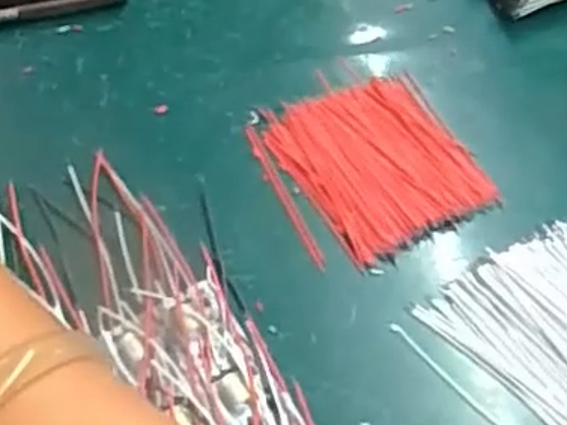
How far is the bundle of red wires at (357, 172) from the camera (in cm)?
39.8
